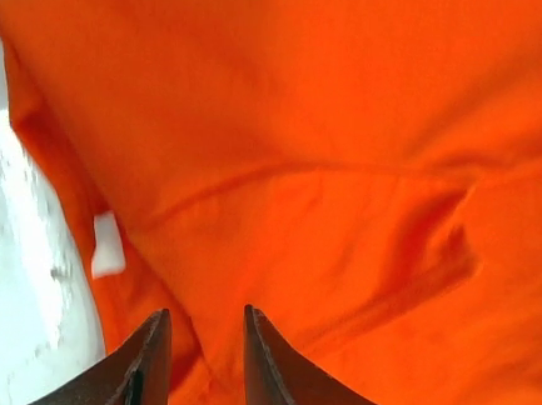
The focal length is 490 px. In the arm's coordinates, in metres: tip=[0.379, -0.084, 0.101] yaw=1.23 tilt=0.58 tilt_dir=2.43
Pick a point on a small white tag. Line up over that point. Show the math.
Small white tag: pixel (109, 245)
Where the gripper would land: (165, 241)
Error right in the picture ≈ -0.025 m
Error up in the picture ≈ -0.001 m
Picture right, in the arm's axes = (cos(yaw), sin(yaw)) = (cos(1.23), sin(1.23)) = (0.334, 0.942)
Picture up, in the arm's axes = (-sin(yaw), cos(yaw)) = (-0.942, 0.334)
Move = error right × picture right + error up × picture up = -0.025 × (0.334, 0.942) + (-0.001) × (-0.942, 0.334) = (-0.007, -0.024) m
Target = tip + move = (0.379, -0.084) + (-0.007, -0.024) = (0.372, -0.108) m
Length of the move = √((-0.007)² + (-0.024)²) = 0.025 m
Lined up before the move (within 0.02 m)? 0.025 ≥ 0.02, so no
